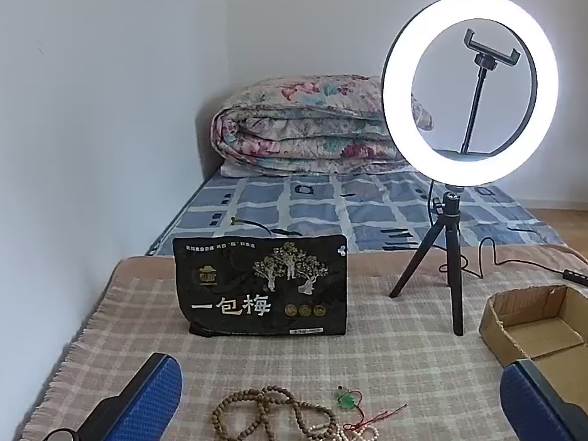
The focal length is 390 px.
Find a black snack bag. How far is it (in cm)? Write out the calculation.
Position in the image: (235, 285)
Edges: (176, 287), (346, 284)
Apparent size = sqrt((346 - 176)^2 + (287 - 284)^2) = 170 px
True size: about 23.4 cm
Depth = focal length * true size / apparent size = 390 * 23.4 / 170 = 53.7 cm
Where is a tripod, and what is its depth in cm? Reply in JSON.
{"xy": [487, 58], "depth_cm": 40.3}
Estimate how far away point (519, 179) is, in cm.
189.7
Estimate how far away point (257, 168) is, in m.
1.267
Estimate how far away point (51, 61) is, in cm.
40.8
